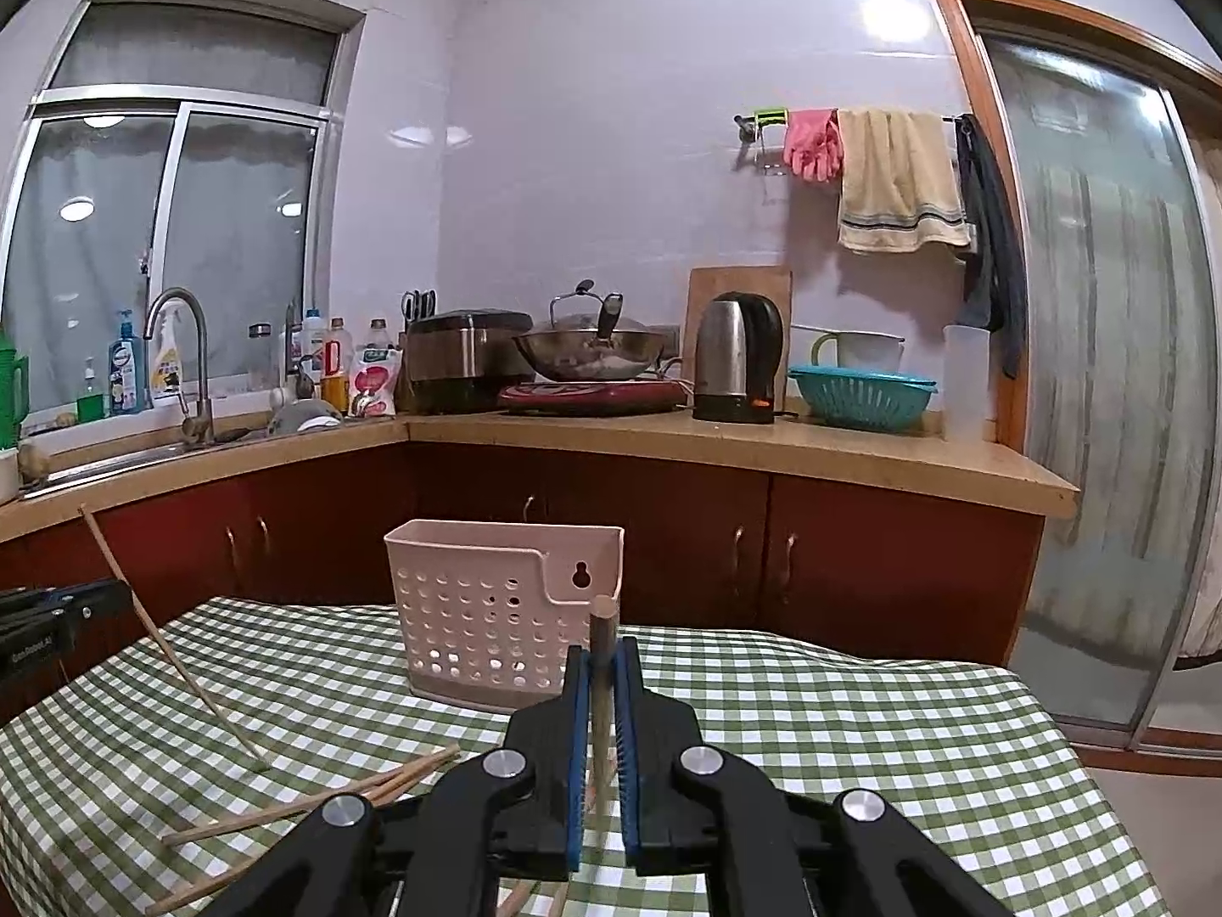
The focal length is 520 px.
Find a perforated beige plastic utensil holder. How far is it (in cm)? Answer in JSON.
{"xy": [494, 600], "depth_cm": 38.7}
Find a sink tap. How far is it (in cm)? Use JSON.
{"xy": [197, 431], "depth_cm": 94.8}
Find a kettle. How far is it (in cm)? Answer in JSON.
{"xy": [739, 343], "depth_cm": 83.1}
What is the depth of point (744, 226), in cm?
107.9
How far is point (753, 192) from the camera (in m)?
1.037
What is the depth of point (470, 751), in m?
0.364
